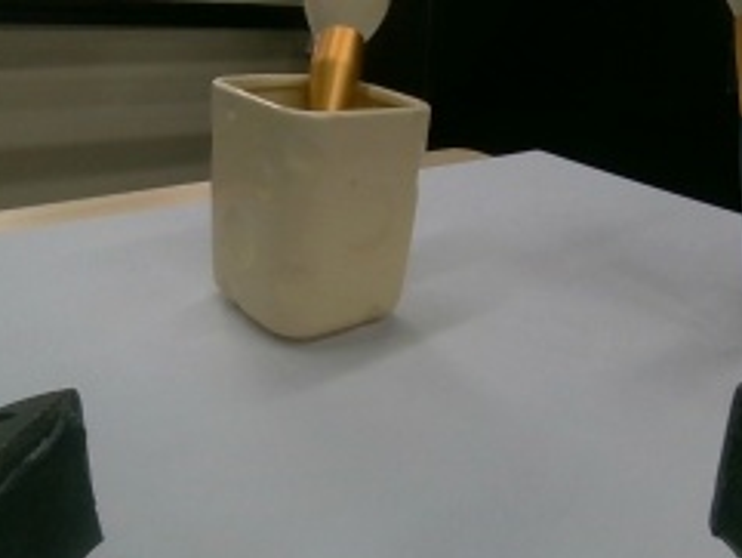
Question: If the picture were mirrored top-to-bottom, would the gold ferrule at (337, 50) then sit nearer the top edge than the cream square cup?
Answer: no

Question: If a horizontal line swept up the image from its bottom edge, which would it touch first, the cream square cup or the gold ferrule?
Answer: the cream square cup

